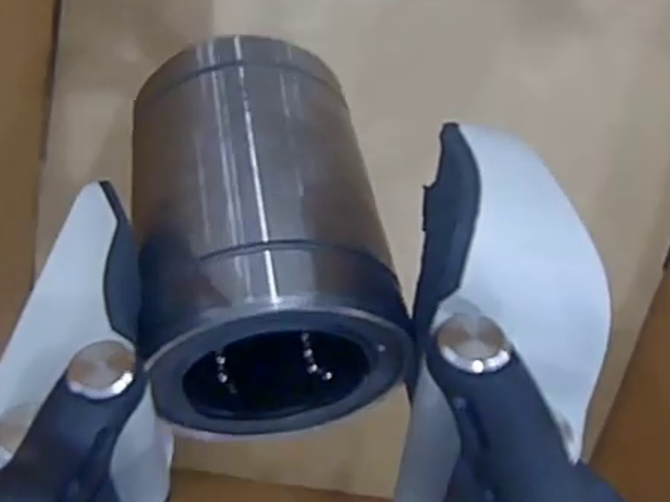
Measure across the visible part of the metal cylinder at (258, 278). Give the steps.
Real span ≈ 7.6 cm
Edges: (198, 47), (299, 431)
Span in the image = √((299 − 198)² + (431 − 47)²) = 397 px
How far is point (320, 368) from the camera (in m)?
0.127
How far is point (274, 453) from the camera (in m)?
0.274
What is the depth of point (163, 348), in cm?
11.1
